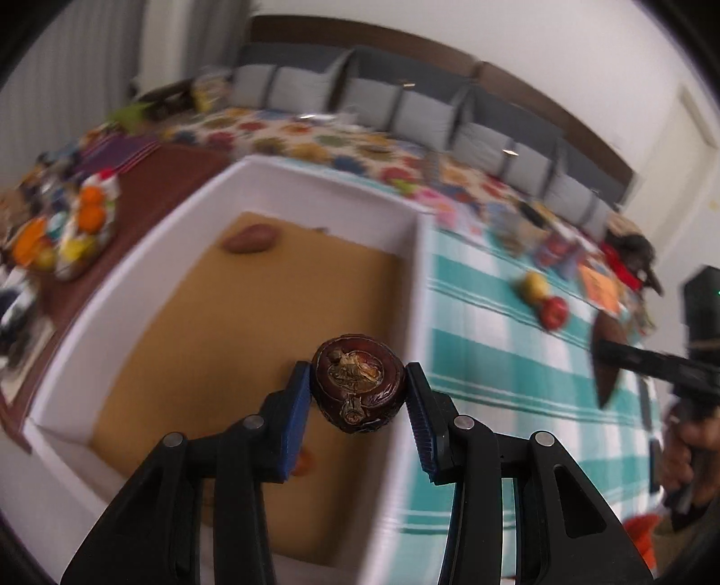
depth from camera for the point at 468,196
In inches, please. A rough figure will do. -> From the viewpoint of this photo, the point at 468,196 is 36 inches away.
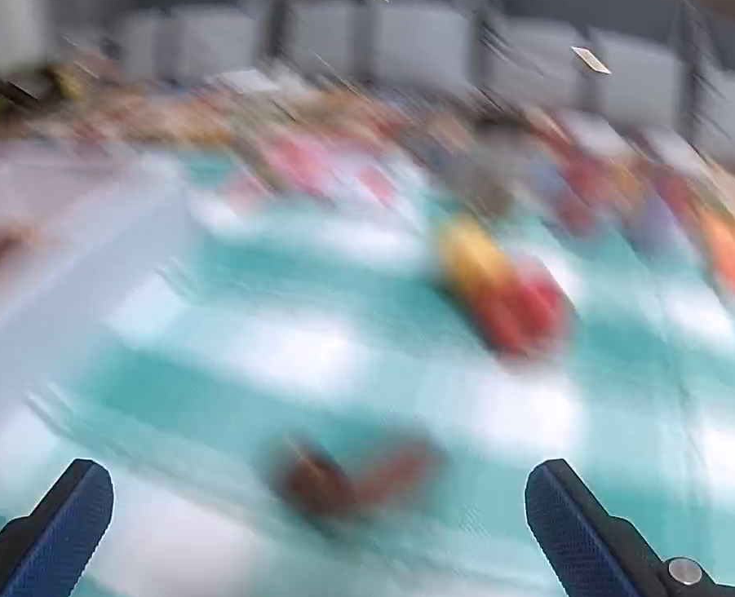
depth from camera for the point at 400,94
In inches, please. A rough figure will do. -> From the viewpoint of this photo, the point at 400,94 is 48 inches away.
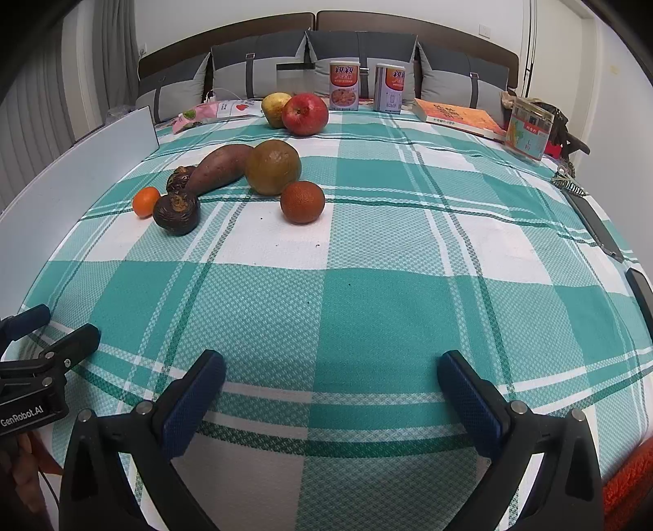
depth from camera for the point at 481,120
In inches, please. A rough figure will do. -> From the viewpoint of this photo, the point at 481,120 is 17 inches away.
